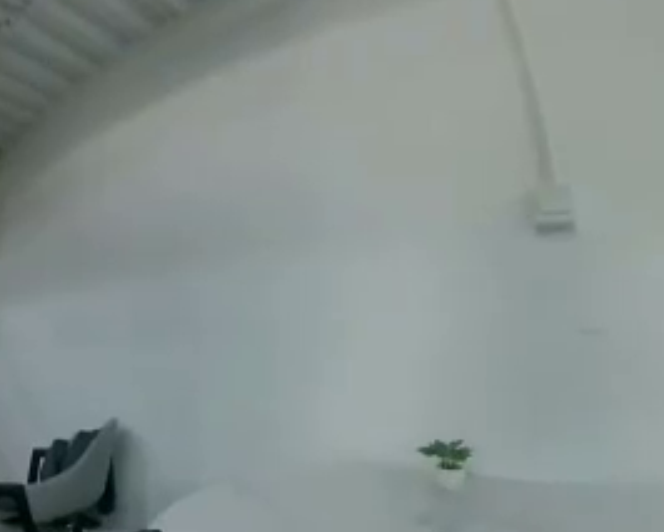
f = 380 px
Camera-to-spot at pixel (x=253, y=340) range (millimeters)? No need to be exact. Say it as you would aloud.
Nine hundred forty-five millimetres
If I'm looking through this camera, how far away is the spot at pixel (x=300, y=365) (millimeters)? No need to be exact. Say it as you would aloud.
Eight hundred seventy-five millimetres
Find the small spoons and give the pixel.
Not found
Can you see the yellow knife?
No
In this picture, how far from the camera is the tiny green potted plant (millimeters)? No need to be exact. Say it as you would aloud.
Six hundred twenty millimetres
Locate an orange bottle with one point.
No orange bottle in view
